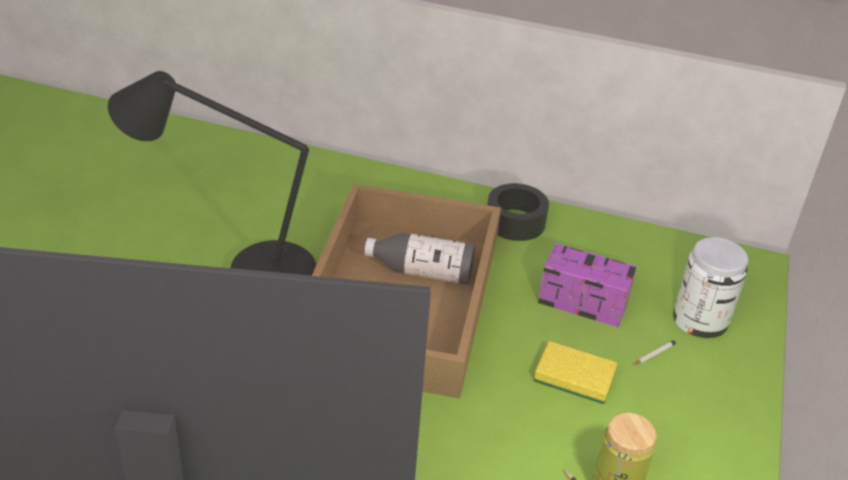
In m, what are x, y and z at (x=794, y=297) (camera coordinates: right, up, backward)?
(1.014, -0.157, -2.759)

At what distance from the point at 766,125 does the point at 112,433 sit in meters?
1.23

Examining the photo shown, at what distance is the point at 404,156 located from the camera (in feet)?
6.73

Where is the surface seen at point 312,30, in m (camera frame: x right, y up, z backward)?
(-0.215, 0.403, -1.940)

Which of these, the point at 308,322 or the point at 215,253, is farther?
the point at 215,253

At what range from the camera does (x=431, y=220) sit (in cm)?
175.3

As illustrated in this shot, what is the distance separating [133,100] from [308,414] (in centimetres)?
67.3

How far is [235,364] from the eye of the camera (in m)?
1.00

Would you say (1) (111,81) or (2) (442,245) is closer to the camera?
(2) (442,245)

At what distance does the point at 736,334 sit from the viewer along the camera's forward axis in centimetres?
162.0

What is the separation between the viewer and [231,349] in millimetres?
992

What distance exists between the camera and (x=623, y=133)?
1.87 meters

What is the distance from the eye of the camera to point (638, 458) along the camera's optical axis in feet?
4.19

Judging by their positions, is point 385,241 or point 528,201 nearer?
point 385,241

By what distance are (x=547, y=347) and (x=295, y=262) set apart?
1.444 feet

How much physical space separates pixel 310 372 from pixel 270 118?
3.862 feet

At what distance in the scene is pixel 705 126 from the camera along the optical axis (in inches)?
71.19
